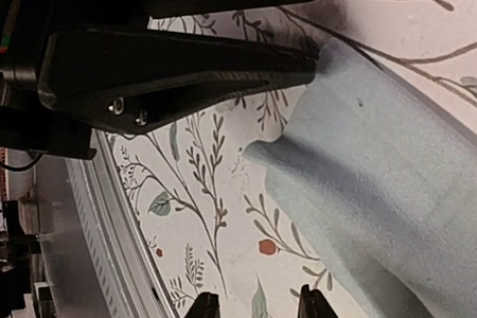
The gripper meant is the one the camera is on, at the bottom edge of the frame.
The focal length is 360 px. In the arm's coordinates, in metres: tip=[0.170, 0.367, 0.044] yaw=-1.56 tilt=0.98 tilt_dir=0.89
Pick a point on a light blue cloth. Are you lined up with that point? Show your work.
Light blue cloth: pixel (472, 281)
Where the gripper would land if lowered straight down: (337, 276)
Offset right in the image: about 0.049 m
Offset up in the image: about 0.006 m
Image right, in the arm's axes = (cos(yaw), sin(yaw)) = (cos(-1.56), sin(-1.56)) = (0.011, -1.000)
Image up, in the arm's axes = (-sin(yaw), cos(yaw)) = (1.000, 0.011)
Move = offset right * image right + offset up * image up = 0.049 * (0.011, -1.000) + 0.006 * (1.000, 0.011) = (0.007, -0.049) m
Target = tip + move = (0.170, 0.367) + (0.007, -0.049) = (0.177, 0.318) m
Distance to move = sqrt(0.007^2 + (-0.049)^2) = 0.049 m
Lined up (within 0.02 m)? 0.049 >= 0.02, so no
